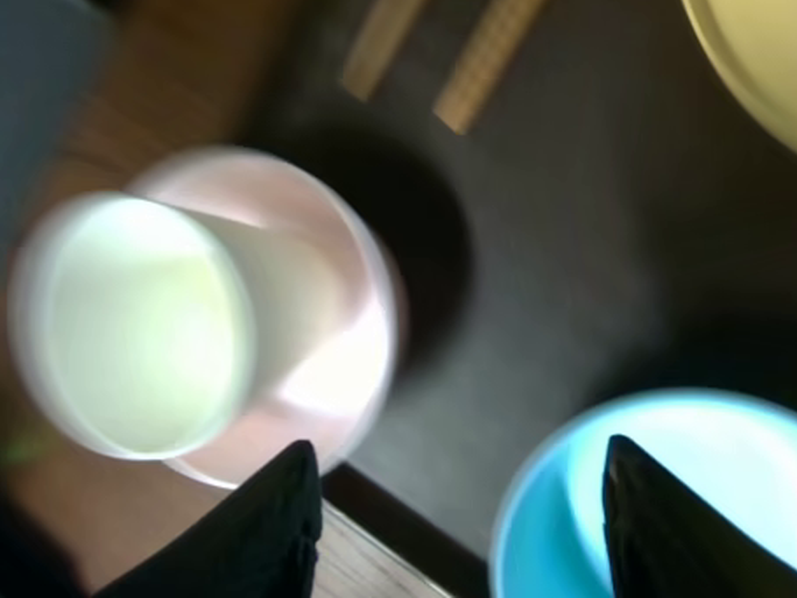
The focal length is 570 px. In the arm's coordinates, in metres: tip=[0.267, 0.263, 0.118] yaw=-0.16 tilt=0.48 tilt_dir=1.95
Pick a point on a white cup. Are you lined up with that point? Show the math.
White cup: pixel (118, 290)
Going straight down, the gripper lands at: (536, 364)
Error right in the image ≈ -0.113 m
Error up in the image ≈ 0.028 m
Image right, in the arm's axes = (cos(yaw), sin(yaw)) = (cos(-0.16), sin(-0.16)) = (0.987, -0.159)
Image up, in the arm's axes = (-sin(yaw), cos(yaw)) = (0.159, 0.987)
Move = error right · image right + error up · image up = -0.113 · (0.987, -0.159) + 0.028 · (0.159, 0.987) = (-0.107, 0.046) m
New position = tip + move = (0.267, 0.263) + (-0.107, 0.046) = (0.160, 0.309) m
Distance to move = √((-0.107)² + 0.046²) = 0.116 m
Lined up (within 0.02 m)? 0.116 ≥ 0.02, so no
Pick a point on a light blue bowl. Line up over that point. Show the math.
Light blue bowl: pixel (792, 484)
Going straight down, the gripper lands at: (536, 364)
Error right in the image ≈ 0.085 m
Error up in the image ≈ -0.033 m
Image right, in the arm's axes = (cos(yaw), sin(yaw)) = (cos(-0.16), sin(-0.16)) = (0.987, -0.159)
Image up, in the arm's axes = (-sin(yaw), cos(yaw)) = (0.159, 0.987)
Move = error right · image right + error up · image up = 0.085 · (0.987, -0.159) + (-0.033) · (0.159, 0.987) = (0.079, -0.046) m
New position = tip + move = (0.267, 0.263) + (0.079, -0.046) = (0.346, 0.217) m
Distance to move = √(0.079² + (-0.046)²) = 0.091 m
Lined up to begin with (within 0.02 m)? 0.091 ≥ 0.02, so no
